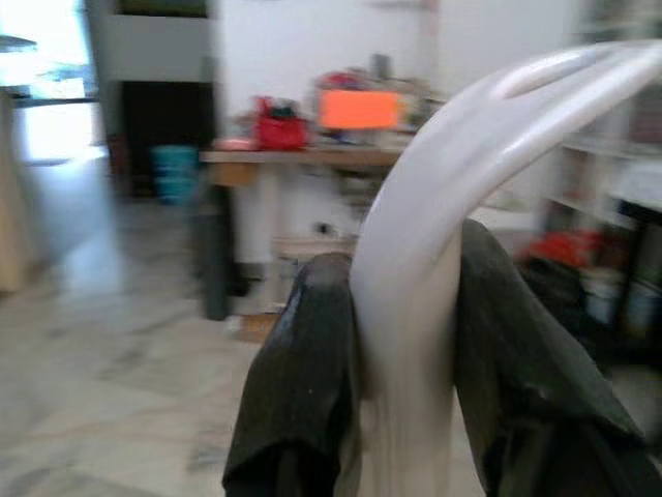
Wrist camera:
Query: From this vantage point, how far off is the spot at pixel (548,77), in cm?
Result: About 6.6 cm
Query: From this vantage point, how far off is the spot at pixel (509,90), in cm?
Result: About 6.7 cm
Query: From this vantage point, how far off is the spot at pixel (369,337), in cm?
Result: About 7.4 cm
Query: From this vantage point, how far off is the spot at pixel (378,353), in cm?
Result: About 7.5 cm
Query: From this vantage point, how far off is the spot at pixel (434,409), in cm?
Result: About 8.2 cm
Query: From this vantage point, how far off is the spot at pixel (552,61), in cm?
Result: About 6.7 cm
